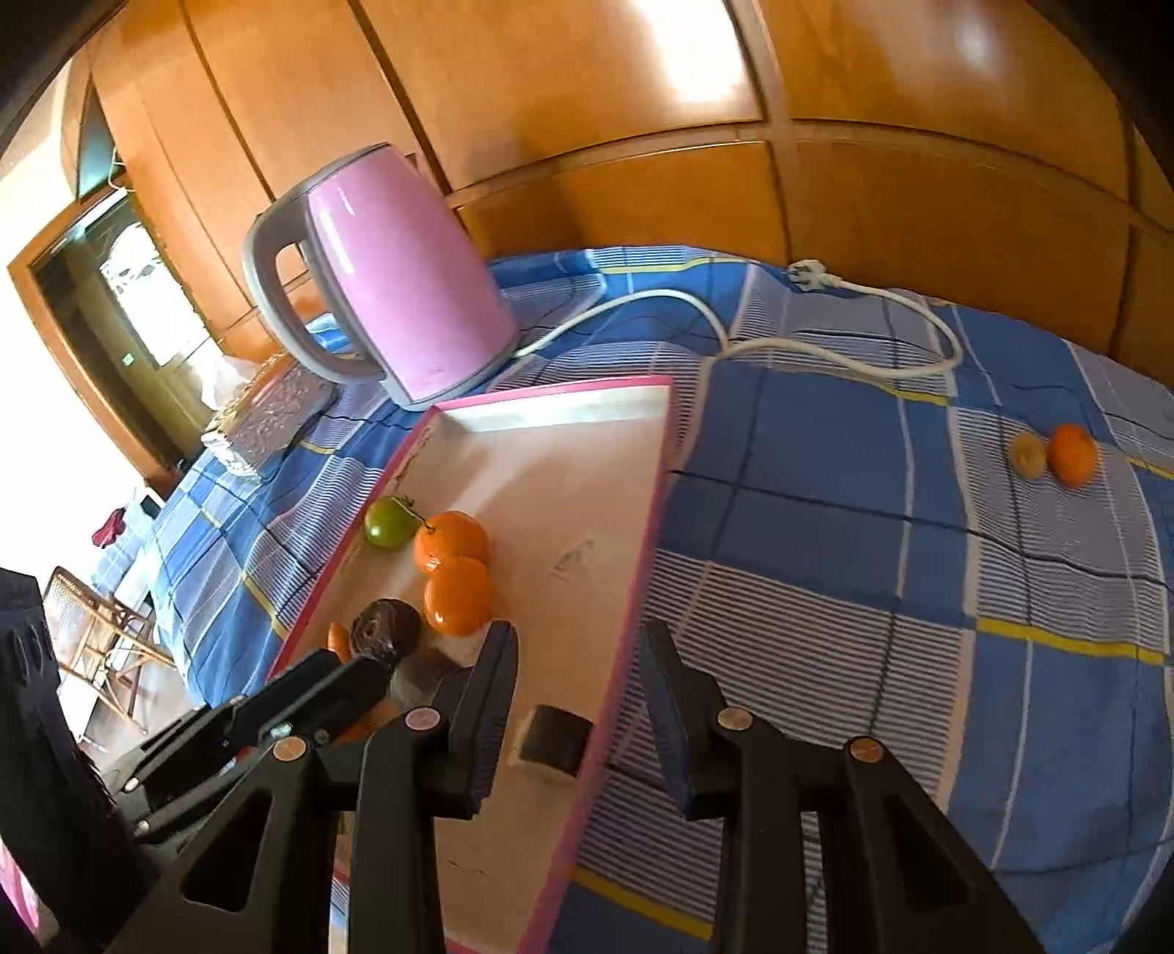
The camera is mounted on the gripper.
Suppose the planner mirrors the frame horizontally. Which side, left or right, holds the pink kettle?
right
If both were identical tools, which would look smaller to this wrist camera, the small orange fruit @ x=458, y=591 or the pink kettle?
the pink kettle
Comparing closeness to the camera, which of these claims is accurate: the pink kettle is nearer or the small orange fruit @ x=458, y=591 is nearer?
the small orange fruit is nearer
If this image were projected onto a see-through screen, is the blue checked cloth @ x=858, y=564 on the left or right for viewers behind the screen?
left
If the photo were a map with north at the top, would the round orange fruit @ x=446, y=534 be north of the pink kettle?
no
